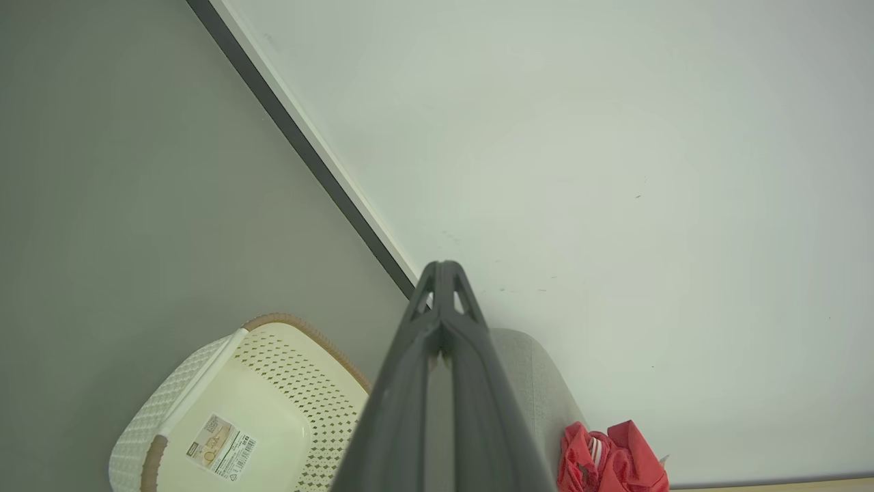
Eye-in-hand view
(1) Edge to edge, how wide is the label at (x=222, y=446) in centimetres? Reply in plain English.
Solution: To fit around the label at (x=222, y=446), the fingers should spread 7.8 cm.
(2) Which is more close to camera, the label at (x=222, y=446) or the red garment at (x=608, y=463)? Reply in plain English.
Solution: Looking at the label at (x=222, y=446) and the red garment at (x=608, y=463), what sits nearer the lens is the label.
